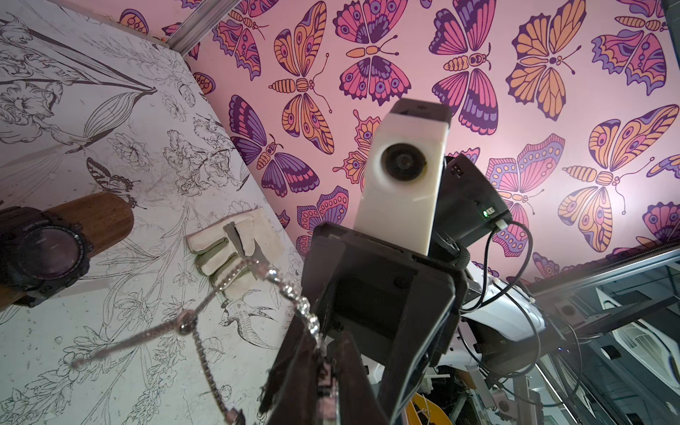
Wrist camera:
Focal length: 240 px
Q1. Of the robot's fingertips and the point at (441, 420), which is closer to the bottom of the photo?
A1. The point at (441, 420) is closer to the bottom edge than the robot's fingertips.

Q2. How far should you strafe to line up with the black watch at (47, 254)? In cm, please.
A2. It's 20.9 centimetres left.

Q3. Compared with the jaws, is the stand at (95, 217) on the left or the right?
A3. For the stand at (95, 217), it's left.

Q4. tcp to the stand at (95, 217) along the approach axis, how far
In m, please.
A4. Looks like 0.133 metres.

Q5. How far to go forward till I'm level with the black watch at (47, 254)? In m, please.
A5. Still 0.082 metres.

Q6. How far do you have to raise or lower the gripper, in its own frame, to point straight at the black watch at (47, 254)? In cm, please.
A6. Shift 2.1 centimetres down.

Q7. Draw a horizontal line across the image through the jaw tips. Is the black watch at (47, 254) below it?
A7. No.

